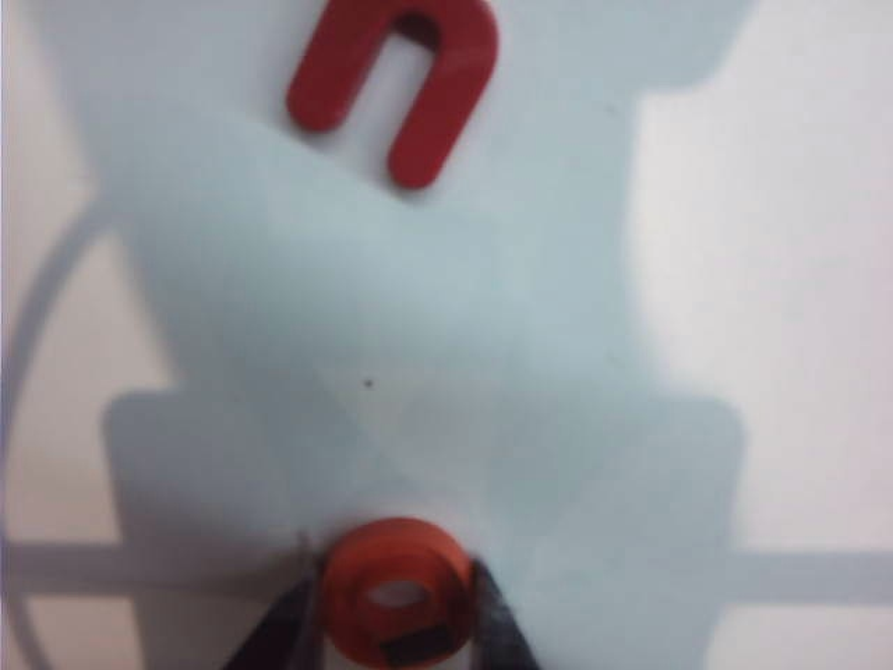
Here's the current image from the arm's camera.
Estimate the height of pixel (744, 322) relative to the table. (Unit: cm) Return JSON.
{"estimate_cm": 0.0}
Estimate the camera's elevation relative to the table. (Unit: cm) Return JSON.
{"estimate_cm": 8.0}
